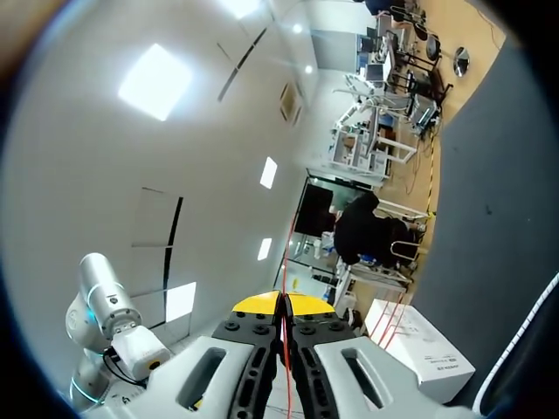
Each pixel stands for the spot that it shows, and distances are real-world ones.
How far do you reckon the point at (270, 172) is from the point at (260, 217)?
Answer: Measured point to point, the point at (270, 172) and the point at (260, 217) are 101 centimeters apart.
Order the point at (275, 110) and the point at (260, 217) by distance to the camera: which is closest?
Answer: The nearer to the camera, of the point at (275, 110) and the point at (260, 217), is the point at (275, 110).
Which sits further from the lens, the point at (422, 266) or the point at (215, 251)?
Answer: Checking the point at (215, 251) against the point at (422, 266), the farther from the camera turns out to be the point at (215, 251).
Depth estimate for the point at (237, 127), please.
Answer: From the viewpoint of this photo, the point at (237, 127) is 241 centimeters away.
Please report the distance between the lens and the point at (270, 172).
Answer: Seen from the camera, the point at (270, 172) lies at a depth of 383 centimeters.
